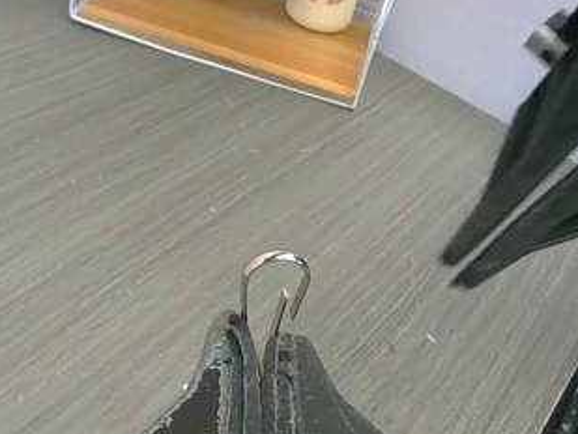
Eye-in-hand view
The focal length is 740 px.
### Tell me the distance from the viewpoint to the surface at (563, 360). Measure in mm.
548 millimeters

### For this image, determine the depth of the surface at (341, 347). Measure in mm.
501 millimeters

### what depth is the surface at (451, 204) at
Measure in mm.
665 millimeters

